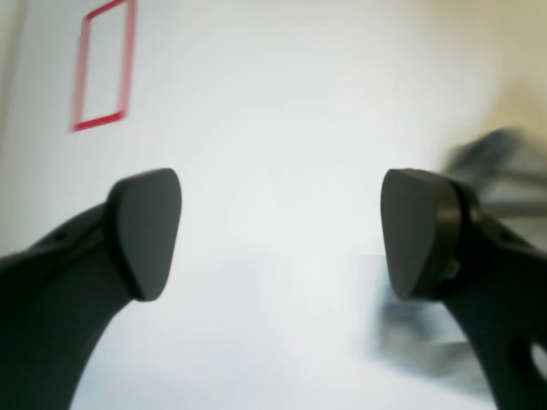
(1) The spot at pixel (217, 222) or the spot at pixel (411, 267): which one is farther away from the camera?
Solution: The spot at pixel (217, 222)
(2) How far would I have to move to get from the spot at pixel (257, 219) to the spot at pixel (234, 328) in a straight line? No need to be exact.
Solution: 0.09 metres
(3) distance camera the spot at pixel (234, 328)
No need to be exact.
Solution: 0.25 metres
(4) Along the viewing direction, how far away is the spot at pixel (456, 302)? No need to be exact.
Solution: 0.07 metres
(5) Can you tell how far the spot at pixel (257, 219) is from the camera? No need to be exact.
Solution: 0.26 metres
